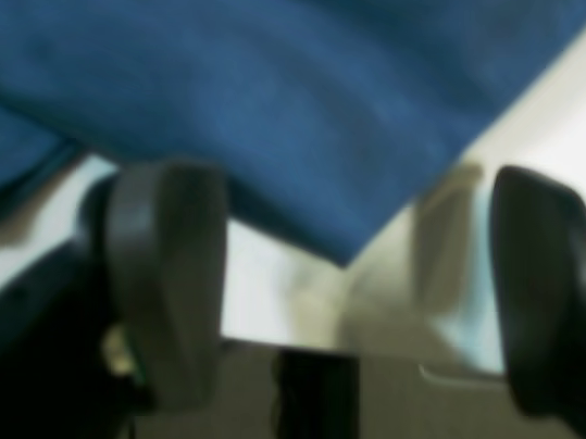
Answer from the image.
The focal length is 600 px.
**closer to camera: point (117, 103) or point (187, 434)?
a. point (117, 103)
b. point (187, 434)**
a

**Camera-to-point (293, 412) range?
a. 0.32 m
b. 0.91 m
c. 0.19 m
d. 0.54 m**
b

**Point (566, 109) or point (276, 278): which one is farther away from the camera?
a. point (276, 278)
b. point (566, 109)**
a

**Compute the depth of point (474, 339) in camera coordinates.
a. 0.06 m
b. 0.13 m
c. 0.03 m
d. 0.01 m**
b

